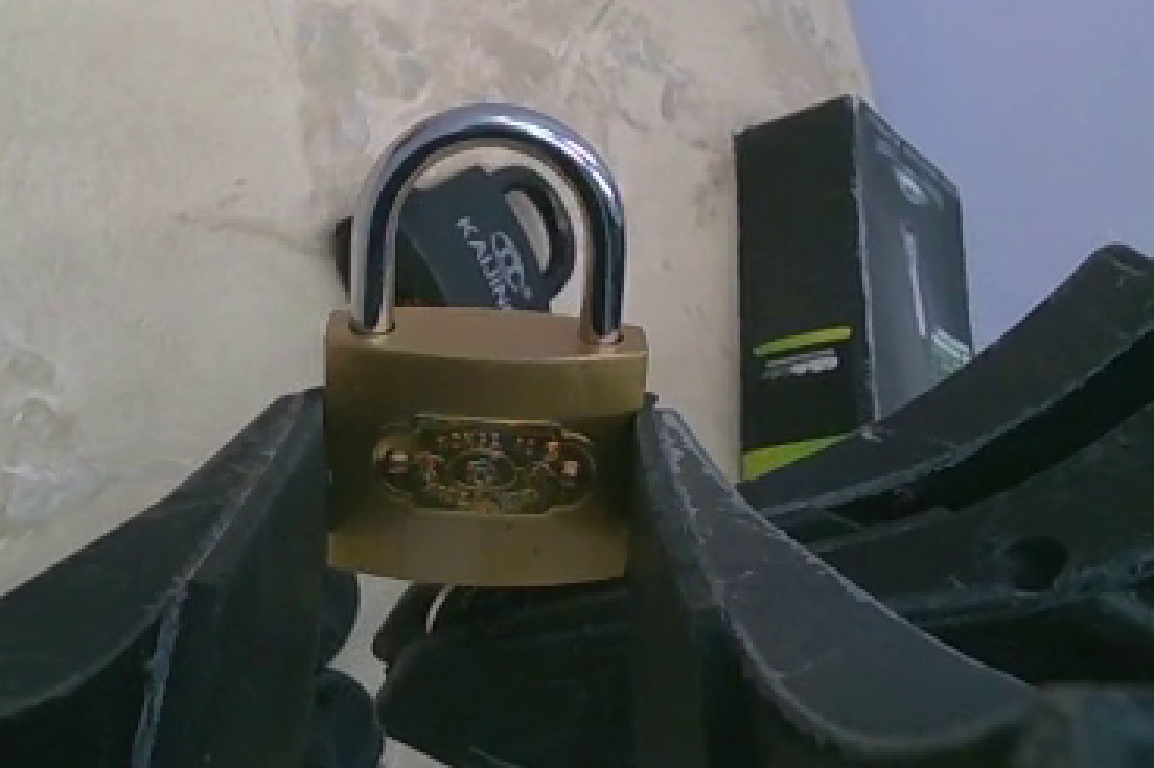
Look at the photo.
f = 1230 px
the small brass padlock near (478,421) real width (millimetres): 37
the black padlock near (465,242) z-depth (millimetres): 320
the small brass padlock near (478,421) length estimate (millimetres): 57
